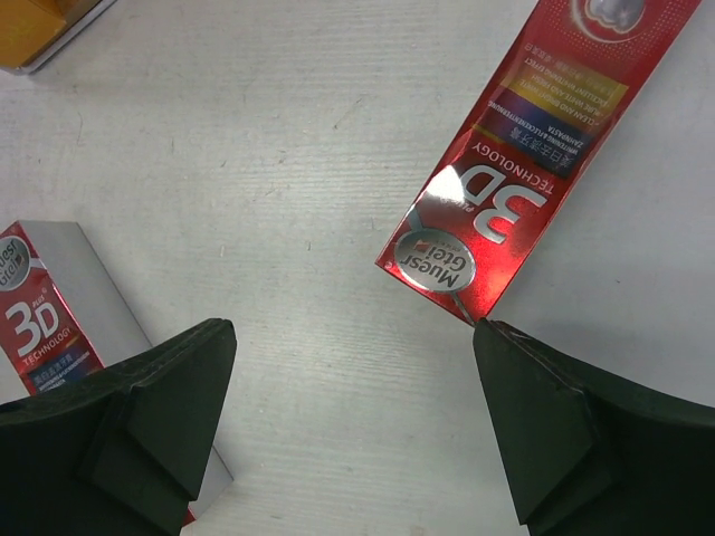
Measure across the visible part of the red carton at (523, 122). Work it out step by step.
Actual size ≈ 5.2 cm
Endpoints: (482, 94), (587, 165)
Size in pixels = sqrt((587 - 482)^2 + (165 - 94)^2) = 127 px
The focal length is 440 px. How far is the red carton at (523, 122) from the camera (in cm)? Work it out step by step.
Depth = focal length * actual size / size in pixels = 440 * 5.2 / 127 = 18.0 cm
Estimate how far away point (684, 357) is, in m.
0.212
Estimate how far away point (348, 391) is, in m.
0.250
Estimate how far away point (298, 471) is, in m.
0.260
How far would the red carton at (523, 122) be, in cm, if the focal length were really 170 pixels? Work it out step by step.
Depth = focal length * actual size / size in pixels = 170 * 5.2 / 127 = 7.0 cm
